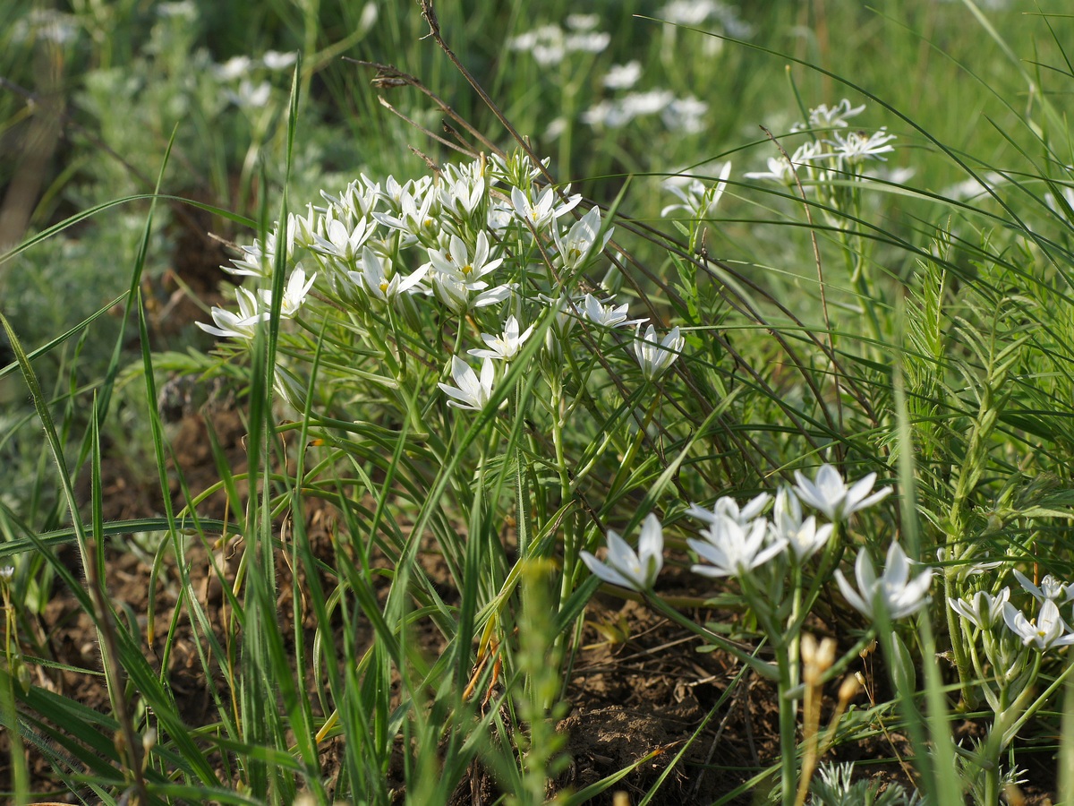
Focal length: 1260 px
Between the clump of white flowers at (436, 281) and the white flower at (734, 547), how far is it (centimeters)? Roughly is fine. 19 centimeters
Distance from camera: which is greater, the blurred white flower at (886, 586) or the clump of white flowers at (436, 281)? the clump of white flowers
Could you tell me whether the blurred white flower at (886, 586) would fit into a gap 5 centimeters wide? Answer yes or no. yes
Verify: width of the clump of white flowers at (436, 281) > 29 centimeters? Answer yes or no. no
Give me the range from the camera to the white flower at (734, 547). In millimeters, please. 442 millimeters
